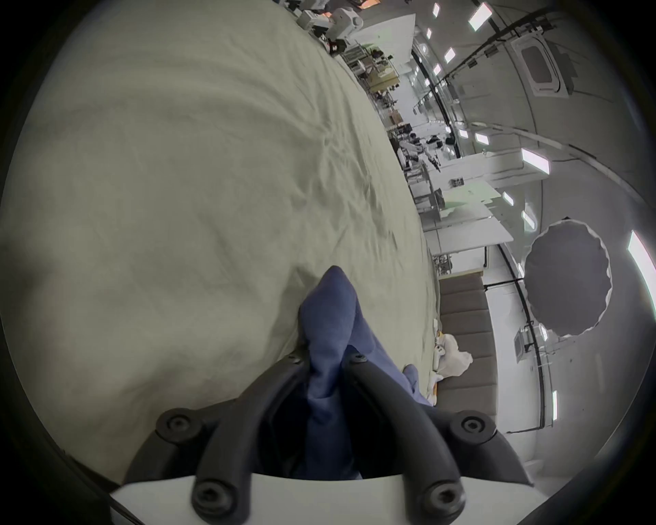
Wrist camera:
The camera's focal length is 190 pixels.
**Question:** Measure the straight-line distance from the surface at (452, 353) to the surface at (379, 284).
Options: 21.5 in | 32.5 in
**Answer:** 32.5 in

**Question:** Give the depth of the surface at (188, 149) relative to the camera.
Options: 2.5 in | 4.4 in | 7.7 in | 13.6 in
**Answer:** 2.5 in

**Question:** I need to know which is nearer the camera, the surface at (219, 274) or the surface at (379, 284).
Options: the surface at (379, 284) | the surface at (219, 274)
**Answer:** the surface at (219, 274)

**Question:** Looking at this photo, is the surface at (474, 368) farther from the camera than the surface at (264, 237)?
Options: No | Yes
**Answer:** Yes

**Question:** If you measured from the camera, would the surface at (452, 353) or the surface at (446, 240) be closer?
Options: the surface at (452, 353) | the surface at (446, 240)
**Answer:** the surface at (452, 353)

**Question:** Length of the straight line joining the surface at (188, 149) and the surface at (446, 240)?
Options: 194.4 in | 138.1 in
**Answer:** 138.1 in

